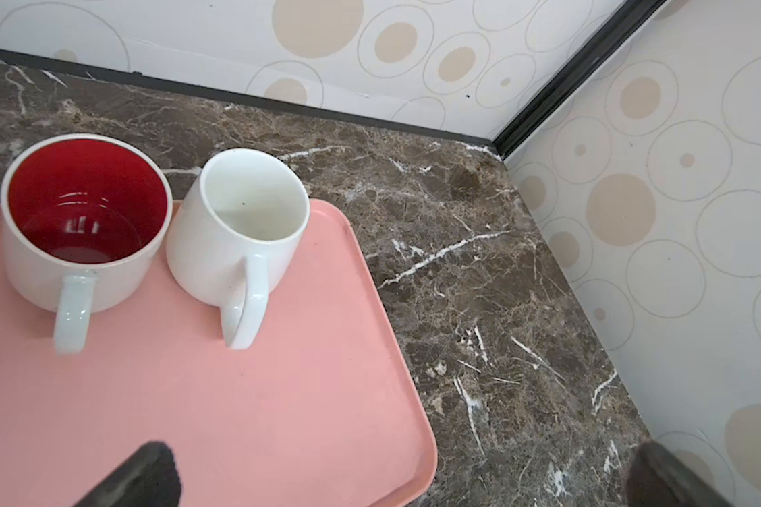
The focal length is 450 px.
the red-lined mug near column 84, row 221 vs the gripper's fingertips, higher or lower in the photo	higher
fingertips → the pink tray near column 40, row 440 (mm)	273
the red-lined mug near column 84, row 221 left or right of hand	left
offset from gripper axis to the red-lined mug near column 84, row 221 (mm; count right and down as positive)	[-215, 57]
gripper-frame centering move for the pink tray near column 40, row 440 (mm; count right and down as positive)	[-204, 137]
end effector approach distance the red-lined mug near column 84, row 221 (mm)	218
